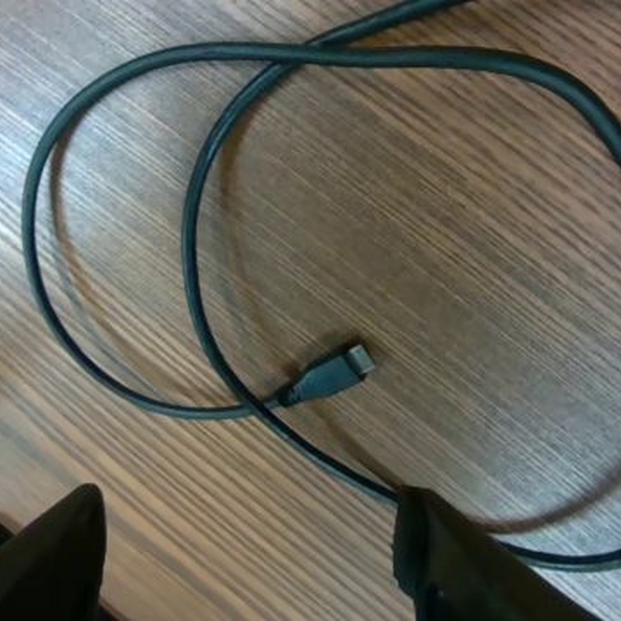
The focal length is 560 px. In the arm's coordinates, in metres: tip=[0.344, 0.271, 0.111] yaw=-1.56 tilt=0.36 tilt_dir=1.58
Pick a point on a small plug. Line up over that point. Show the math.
Small plug: pixel (338, 371)
Where the gripper would land: (379, 274)
Error right in the picture ~ -0.010 m
Error up in the picture ~ -0.039 m
Picture right, in the arm's axes = (cos(yaw), sin(yaw)) = (cos(-1.56), sin(-1.56)) = (0.011, -1.000)
Picture up, in the arm's axes = (-sin(yaw), cos(yaw)) = (1.000, 0.011)
Move = error right * picture right + error up * picture up = -0.010 * (0.011, -1.000) + (-0.039) * (1.000, 0.011) = (-0.039, 0.010) m
Target = tip + move = (0.344, 0.271) + (-0.039, 0.010) = (0.305, 0.281) m
Distance to move = sqrt((-0.039)**2 + 0.010**2) = 0.040 m
Already lined up (within 0.02 m)? 0.040 >= 0.02, so no
